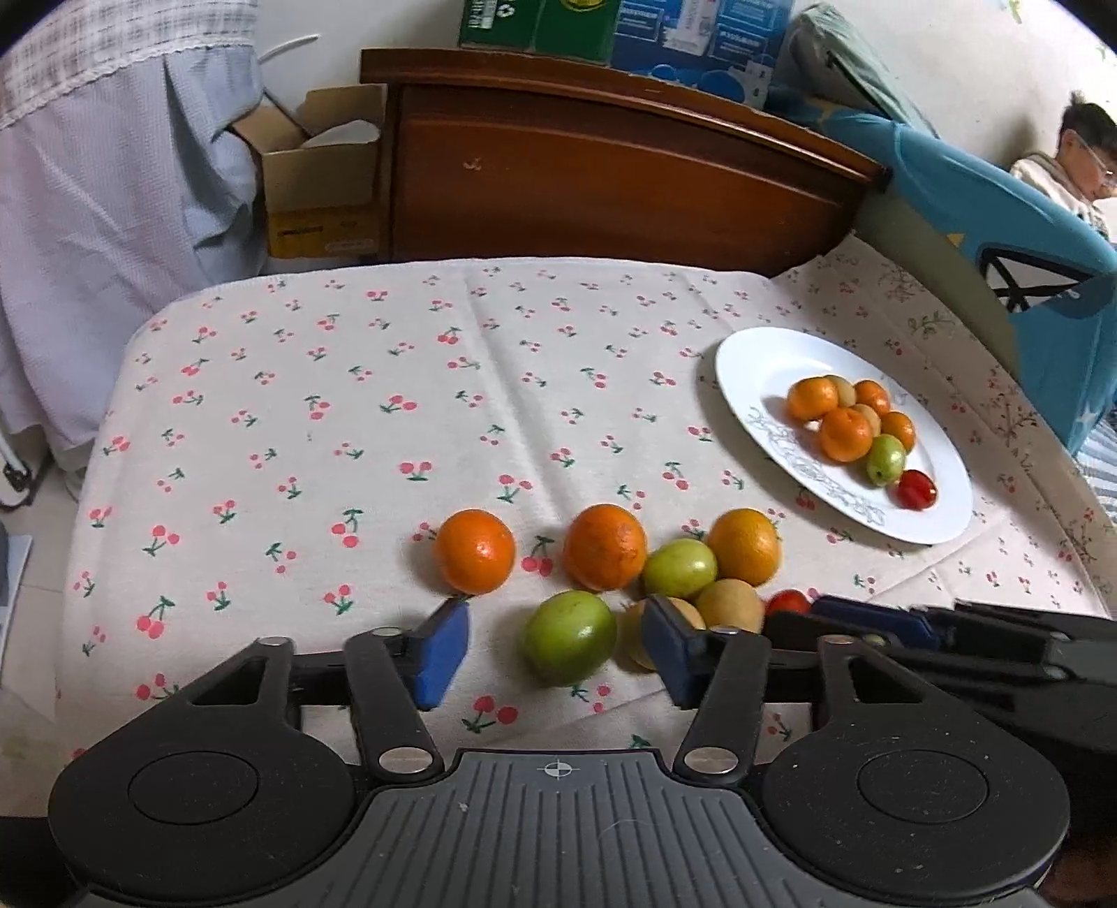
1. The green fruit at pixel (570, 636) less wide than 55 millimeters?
yes
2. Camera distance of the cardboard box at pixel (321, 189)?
43.9 centimeters
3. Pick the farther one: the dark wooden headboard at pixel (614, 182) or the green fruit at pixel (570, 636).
the dark wooden headboard
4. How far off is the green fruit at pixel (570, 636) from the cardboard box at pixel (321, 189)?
51.6 centimeters
